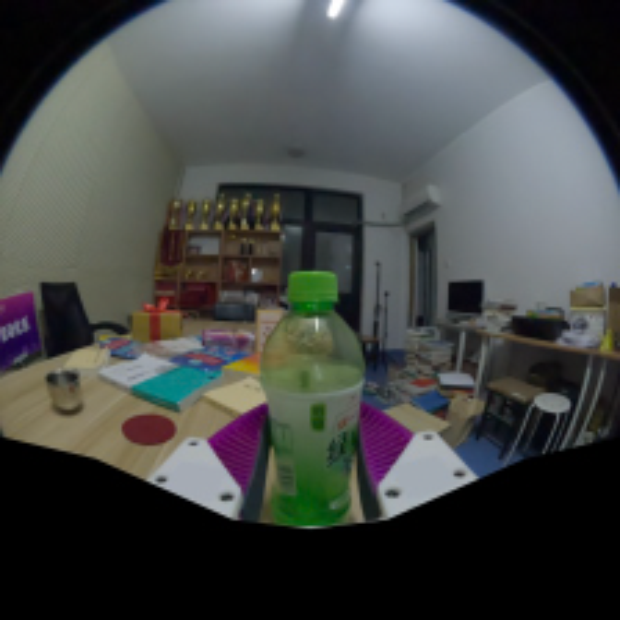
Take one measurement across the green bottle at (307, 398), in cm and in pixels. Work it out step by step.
Real size ≈ 4.0 cm
Edge pixels: (269, 398), (358, 398)
Size in pixels = 358 - 269 = 89 px
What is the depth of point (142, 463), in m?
0.175
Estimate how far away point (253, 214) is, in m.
3.117
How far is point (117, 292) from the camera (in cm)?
199.4
